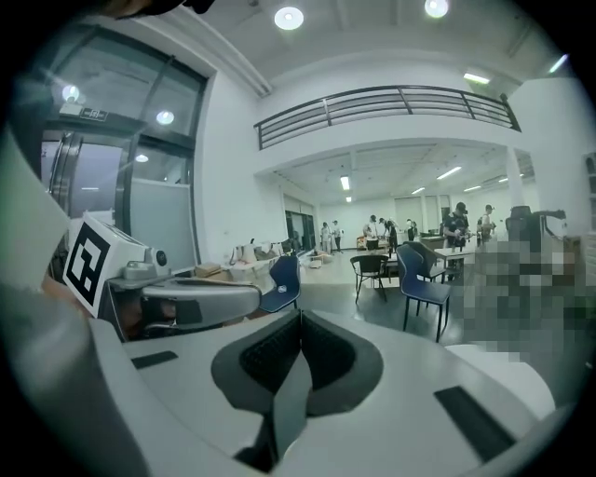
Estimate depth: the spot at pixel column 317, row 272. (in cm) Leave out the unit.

380.4

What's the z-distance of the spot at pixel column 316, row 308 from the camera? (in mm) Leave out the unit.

1848

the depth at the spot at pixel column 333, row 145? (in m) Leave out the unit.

2.110

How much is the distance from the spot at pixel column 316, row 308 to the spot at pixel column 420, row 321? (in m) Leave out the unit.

1.318

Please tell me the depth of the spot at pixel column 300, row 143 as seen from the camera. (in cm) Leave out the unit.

229.6

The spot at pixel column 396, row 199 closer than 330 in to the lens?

Yes

